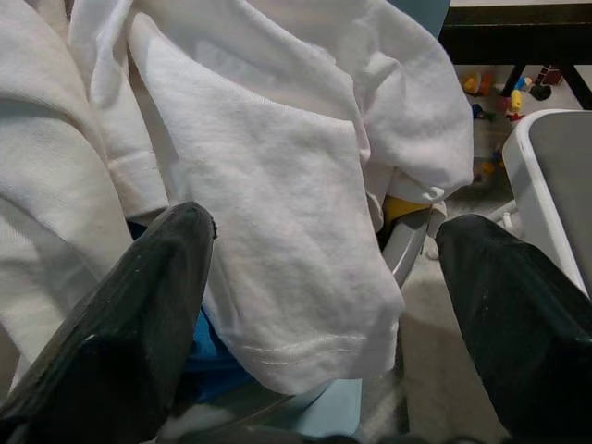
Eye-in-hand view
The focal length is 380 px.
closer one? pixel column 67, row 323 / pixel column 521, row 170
Pixel column 67, row 323.
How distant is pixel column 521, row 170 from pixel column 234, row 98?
16.3 in.
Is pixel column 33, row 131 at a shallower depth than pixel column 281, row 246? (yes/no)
Yes.
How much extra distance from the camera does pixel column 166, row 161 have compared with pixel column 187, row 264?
1.8 in.
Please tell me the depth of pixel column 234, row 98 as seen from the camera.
4.7 in.
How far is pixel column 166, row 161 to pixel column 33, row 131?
1.5 in.
